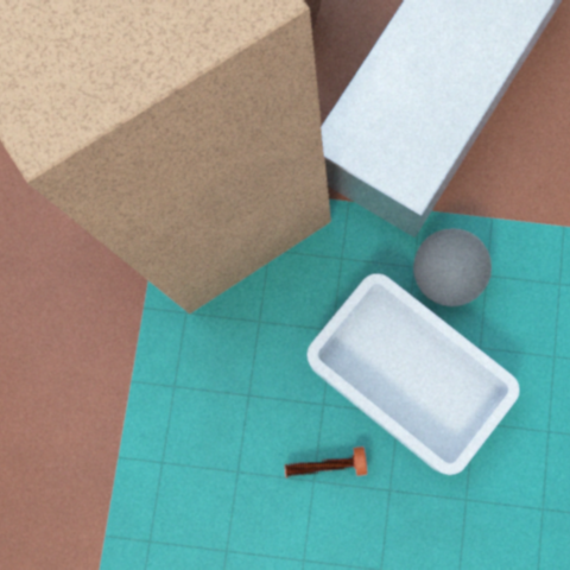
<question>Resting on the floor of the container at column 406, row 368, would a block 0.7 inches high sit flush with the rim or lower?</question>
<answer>yes</answer>
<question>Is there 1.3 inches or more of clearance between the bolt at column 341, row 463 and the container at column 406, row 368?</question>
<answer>no</answer>
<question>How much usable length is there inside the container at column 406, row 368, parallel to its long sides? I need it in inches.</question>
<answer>3.6 inches</answer>
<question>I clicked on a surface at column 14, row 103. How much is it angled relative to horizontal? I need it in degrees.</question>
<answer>0°</answer>
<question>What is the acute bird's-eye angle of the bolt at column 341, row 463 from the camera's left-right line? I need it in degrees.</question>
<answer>6°</answer>
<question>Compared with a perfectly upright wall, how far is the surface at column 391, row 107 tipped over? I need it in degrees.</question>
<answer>90°</answer>
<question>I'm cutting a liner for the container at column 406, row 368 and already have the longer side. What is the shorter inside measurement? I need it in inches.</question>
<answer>2.1 inches</answer>
